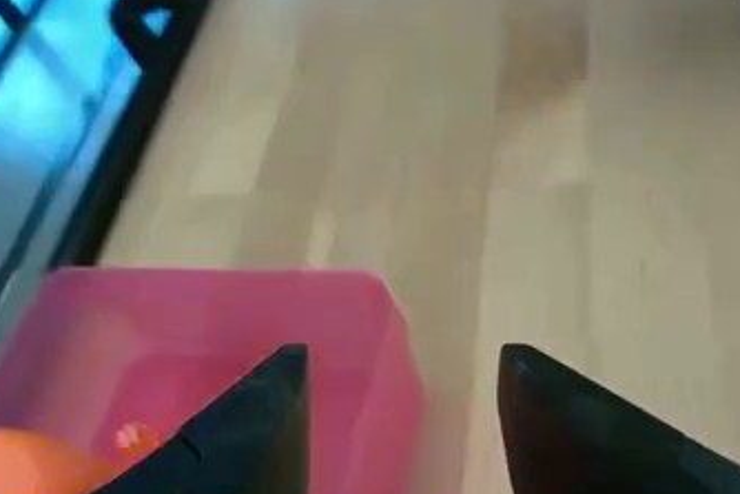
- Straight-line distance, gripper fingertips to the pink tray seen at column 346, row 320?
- 19.6 cm.
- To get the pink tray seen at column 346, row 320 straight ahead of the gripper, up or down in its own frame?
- Down.
